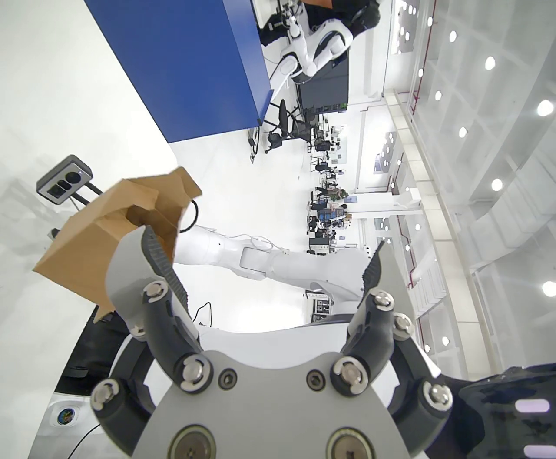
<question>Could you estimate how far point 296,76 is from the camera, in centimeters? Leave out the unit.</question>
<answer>207.4</answer>
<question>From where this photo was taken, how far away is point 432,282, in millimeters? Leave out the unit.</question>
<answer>5462</answer>
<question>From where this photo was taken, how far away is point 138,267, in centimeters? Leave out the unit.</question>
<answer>8.9</answer>
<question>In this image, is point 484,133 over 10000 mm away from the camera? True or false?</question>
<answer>false</answer>
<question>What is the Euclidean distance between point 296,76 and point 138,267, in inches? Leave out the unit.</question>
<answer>102.2</answer>
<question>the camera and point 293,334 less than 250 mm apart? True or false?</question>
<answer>false</answer>
